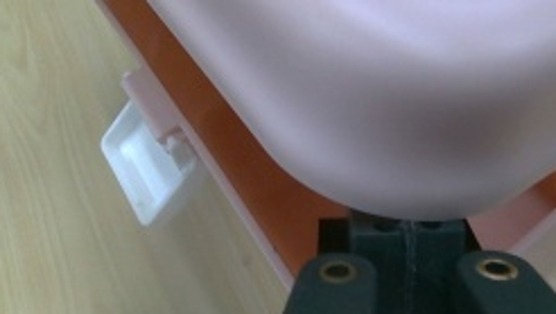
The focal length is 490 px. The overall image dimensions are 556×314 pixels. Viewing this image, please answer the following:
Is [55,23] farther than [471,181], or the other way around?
[55,23]

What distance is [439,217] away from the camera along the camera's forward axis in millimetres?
77

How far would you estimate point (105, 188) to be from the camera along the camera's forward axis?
0.315 m

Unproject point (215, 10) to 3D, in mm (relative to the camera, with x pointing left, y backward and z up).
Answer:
(11, -90, 26)

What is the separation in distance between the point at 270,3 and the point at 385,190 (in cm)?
3.4

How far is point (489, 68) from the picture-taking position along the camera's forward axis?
0.064m

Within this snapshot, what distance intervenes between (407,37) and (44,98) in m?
0.358

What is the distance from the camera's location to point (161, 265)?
27.7 cm

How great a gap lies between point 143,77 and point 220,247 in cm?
12.7

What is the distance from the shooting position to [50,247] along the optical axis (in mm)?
301

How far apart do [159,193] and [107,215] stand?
0.149 metres

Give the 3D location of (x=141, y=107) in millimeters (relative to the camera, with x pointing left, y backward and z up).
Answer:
(44, -168, 16)

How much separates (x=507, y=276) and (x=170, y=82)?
5.22 inches

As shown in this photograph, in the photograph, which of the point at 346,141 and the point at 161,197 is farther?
the point at 161,197

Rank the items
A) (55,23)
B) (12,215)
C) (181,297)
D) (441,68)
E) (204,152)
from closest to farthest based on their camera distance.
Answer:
(441,68) → (204,152) → (181,297) → (12,215) → (55,23)

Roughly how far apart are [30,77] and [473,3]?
383mm

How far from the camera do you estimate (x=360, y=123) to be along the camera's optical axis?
2.77 inches

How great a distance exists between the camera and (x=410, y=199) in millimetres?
74

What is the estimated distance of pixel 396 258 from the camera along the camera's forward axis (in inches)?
3.10

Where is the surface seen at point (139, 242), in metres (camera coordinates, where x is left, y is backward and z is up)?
(0.077, -0.288, -0.048)

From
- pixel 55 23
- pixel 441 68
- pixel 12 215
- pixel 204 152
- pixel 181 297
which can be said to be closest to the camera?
pixel 441 68

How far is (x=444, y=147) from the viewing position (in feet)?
0.227

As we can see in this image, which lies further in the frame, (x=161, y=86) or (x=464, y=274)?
(x=161, y=86)
